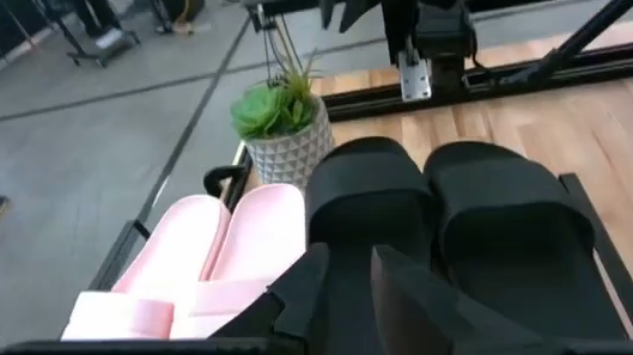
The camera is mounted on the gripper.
camera-nearest of pixel 271,146 and pixel 125,55:
pixel 271,146
more remote of pixel 309,163 and pixel 40,161:
pixel 40,161
pixel 43,199 or pixel 521,116 in front:
pixel 521,116
pixel 298,292 depth estimate:
7.4 centimetres
pixel 309,163 distance from pixel 298,292:
48.8 centimetres
